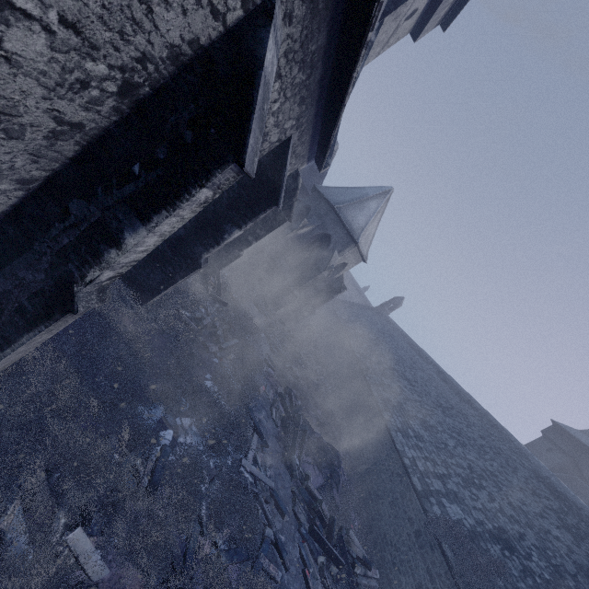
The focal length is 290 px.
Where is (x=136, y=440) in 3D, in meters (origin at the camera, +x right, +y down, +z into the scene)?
(-2.86, 2.64, 5.33)

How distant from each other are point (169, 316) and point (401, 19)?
1374 cm

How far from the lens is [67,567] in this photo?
3674 mm

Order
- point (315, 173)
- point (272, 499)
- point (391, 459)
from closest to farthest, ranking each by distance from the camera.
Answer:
point (272, 499) → point (391, 459) → point (315, 173)

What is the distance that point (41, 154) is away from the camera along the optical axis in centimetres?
270

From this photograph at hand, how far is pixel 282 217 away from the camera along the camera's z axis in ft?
39.9

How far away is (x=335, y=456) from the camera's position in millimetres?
13312

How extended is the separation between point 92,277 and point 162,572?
4.49 meters

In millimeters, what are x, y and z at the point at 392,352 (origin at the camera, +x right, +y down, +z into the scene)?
(10192, 6077, 30625)

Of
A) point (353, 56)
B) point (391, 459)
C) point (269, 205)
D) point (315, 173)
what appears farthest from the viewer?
point (315, 173)

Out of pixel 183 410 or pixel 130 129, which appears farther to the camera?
pixel 183 410

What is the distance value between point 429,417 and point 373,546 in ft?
30.5

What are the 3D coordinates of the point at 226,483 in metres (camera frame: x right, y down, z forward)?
(-1.54, 4.30, 6.69)

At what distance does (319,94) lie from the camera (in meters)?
5.68

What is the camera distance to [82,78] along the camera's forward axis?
2.27 meters

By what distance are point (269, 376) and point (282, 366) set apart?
190 centimetres

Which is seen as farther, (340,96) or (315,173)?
(315,173)

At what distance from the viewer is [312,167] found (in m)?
24.0

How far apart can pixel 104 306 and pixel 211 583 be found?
18.6ft

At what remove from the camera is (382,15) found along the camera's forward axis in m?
10.1

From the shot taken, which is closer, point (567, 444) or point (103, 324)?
point (103, 324)

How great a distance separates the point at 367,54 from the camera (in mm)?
10406

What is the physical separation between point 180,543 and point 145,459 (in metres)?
1.52
